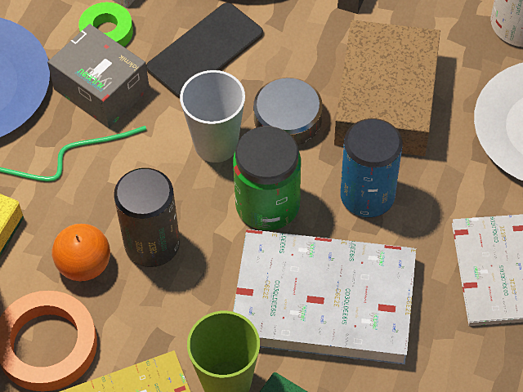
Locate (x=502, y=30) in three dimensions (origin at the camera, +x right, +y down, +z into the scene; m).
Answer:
(0.308, -0.212, 1.735)

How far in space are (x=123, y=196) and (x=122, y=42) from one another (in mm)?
317

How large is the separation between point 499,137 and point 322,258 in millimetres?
284

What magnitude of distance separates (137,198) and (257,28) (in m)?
0.365

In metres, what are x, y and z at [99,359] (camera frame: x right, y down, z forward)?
(-0.183, 0.185, 1.532)

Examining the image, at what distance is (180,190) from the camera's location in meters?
1.644

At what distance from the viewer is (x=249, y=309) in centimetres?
153.2

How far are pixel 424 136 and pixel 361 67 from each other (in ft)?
0.393

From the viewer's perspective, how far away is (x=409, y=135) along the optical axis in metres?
1.631

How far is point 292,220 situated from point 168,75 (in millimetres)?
259

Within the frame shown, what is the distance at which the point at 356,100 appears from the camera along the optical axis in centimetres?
164.2

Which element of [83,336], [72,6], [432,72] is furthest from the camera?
[72,6]

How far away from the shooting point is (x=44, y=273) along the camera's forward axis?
158.8 centimetres

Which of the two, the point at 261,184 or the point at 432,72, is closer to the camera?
the point at 261,184

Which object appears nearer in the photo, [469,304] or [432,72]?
[469,304]

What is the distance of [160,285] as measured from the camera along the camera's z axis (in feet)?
5.180

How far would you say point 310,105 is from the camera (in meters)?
1.663

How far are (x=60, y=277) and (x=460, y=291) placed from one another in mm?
466

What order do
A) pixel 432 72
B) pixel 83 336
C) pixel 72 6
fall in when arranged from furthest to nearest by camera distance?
pixel 72 6
pixel 432 72
pixel 83 336

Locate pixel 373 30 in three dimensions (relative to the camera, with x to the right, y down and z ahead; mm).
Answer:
(139, -207, 1695)

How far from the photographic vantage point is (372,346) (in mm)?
1506

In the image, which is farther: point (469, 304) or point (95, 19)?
point (95, 19)

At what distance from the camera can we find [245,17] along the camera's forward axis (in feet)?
5.798
